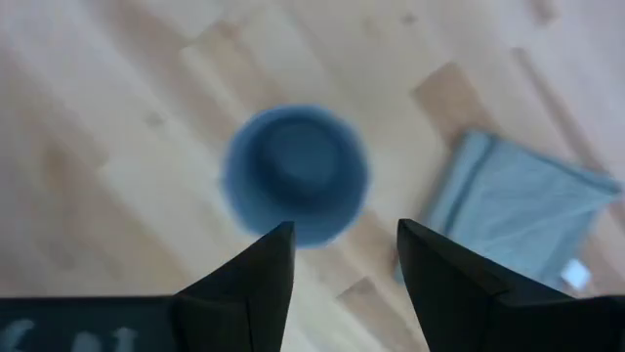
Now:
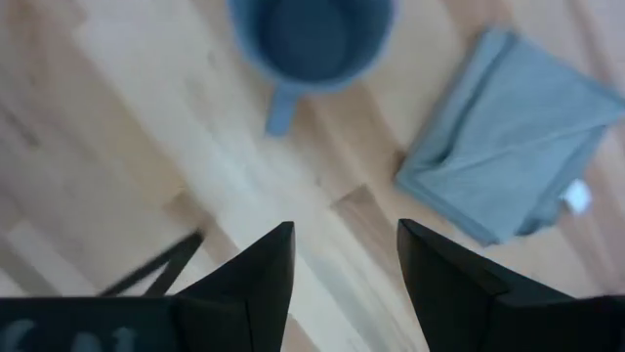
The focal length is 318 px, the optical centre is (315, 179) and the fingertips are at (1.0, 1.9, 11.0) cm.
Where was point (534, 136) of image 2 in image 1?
[526, 224]
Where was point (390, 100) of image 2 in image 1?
[382, 201]
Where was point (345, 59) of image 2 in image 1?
[334, 177]
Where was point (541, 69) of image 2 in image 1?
[526, 166]
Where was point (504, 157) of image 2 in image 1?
[501, 245]
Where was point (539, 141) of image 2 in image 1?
[533, 229]
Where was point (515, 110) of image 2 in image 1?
[505, 203]
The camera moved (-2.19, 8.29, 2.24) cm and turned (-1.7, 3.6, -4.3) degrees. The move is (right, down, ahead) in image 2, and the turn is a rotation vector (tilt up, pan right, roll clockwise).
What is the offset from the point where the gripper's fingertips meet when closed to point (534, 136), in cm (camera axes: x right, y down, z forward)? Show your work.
Match in image 1: (526, 224)
Lens distortion: small
Corrected for the turn = (526, 224) rotated by (1.7, -3.6, 4.3) degrees = (494, 227)
Shift in y = 227 − 136 = 91 px
Pixels from centre = 227 − 179 = 48 px
Depth = (focal length × move down − pixels from centre × move ahead) ÷ shift = (318 × 8.29 − 48 × 2.24) ÷ 91 = (2636.22 − 107.52) ÷ 91 = 2528.7 ÷ 91 = 27.8 cm
Right of the camera ≈ 19.4 cm
Down from the camera ≈ -3.8 cm
From the fingertips = (right, down, depth) − fingertips = (19.4, -3.8, 27.8) − (1.0, 1.9, 11.0) = (18.4, -5.7, 16.8) cm
Would the fingertips close on that exact spot? no
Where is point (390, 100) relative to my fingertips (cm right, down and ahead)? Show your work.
Match in image 1: (382, 201)
Lens distortion: small
Corrected for the turn = (382, 201) rotated by (1.7, -3.6, 4.3) degrees = (360, 196)
Shift in y = 196 − 100 = 96 px
Pixels from centre = 196 − 179 = 17 px
Depth = (focal length × move down − pixels from centre × move ahead) ÷ shift = (318 × 8.29 − 17 × 2.24) ÷ 96 = (2636.22 − 38.08) ÷ 96 = 2598.14 ÷ 96 = 27.1 cm
Right of the camera = (x − centre x) × depth ÷ focal length = (390 − 315) × 27.1 ÷ 318 = 6.4 cm
Down from the camera = (y − centre y) × depth ÷ focal length = (100 − 179) × 27.1 ÷ 318 = -6.7 cm
From the fingertips = (right, down, depth) − fingertips = (6.4, -6.7, 27.1) − (1.0, 1.9, 11.0) = (5.4, -8.6, 16.1) cm
Would the fingertips close on that exact spot? no
